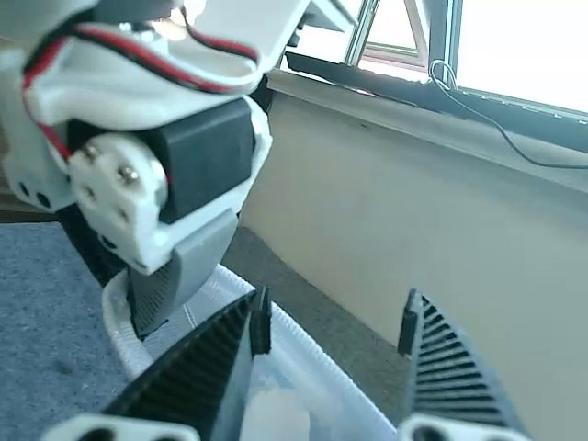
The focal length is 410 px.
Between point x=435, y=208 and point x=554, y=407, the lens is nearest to point x=554, y=407.
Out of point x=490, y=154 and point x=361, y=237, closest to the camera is point x=490, y=154.
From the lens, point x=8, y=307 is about 14.8 in away.
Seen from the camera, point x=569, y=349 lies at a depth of 14.5 in.
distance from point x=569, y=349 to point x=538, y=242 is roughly 3.9 in
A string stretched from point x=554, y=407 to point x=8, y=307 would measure 19.9 in.
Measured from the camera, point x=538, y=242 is 14.9 in away.
